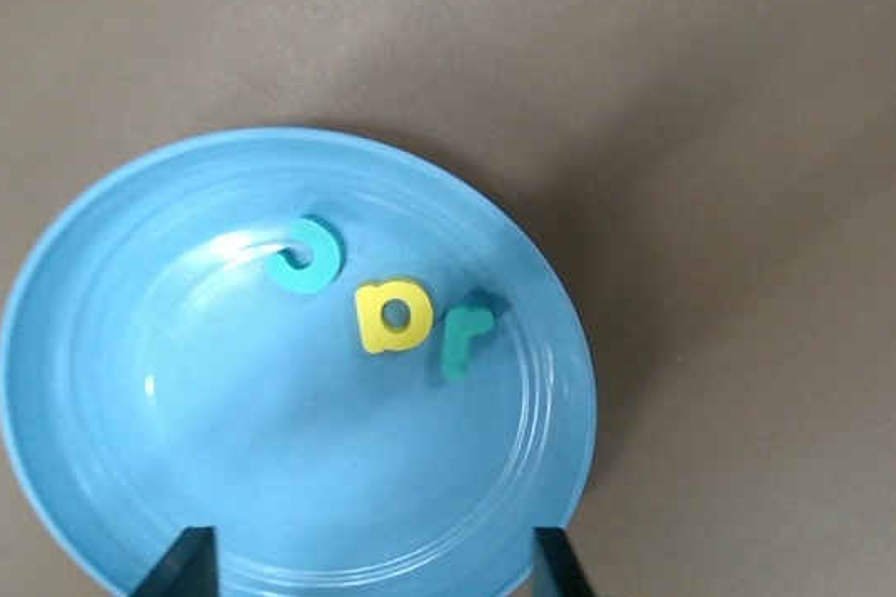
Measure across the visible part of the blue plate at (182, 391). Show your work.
Actual span ≈ 19.4 cm
Edges: (31, 256), (560, 525)
Span in pixels = √((560 - 31)² + (525 - 256)²) = 593 px
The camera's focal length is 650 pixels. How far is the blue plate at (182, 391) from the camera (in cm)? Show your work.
Depth = focal length · actual span / span in pixels = 650 · 19.4 / 593 = 21.3 cm
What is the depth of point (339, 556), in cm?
25.1
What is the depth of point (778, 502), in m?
0.249
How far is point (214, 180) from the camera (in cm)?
20.1
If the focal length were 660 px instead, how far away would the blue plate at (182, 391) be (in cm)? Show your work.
Depth = focal length · actual span / span in pixels = 660 · 19.4 / 593 = 21.6 cm
